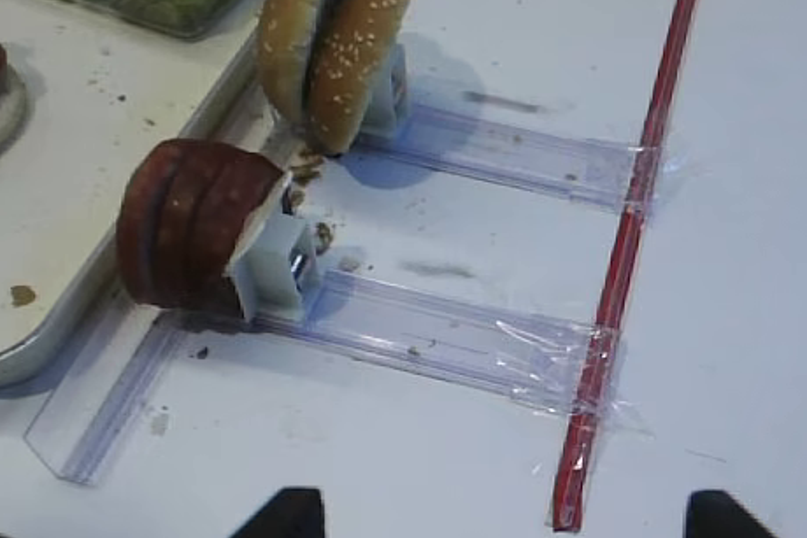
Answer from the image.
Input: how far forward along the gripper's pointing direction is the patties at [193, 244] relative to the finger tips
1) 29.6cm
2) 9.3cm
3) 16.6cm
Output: 3
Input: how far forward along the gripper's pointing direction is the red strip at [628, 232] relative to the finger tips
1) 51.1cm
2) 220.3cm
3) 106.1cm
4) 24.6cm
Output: 4
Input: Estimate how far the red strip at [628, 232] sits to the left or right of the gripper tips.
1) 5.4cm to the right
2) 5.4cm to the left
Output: 1
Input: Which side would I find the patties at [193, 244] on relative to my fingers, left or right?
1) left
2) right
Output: 1
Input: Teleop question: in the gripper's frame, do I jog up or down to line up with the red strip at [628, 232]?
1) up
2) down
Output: 2
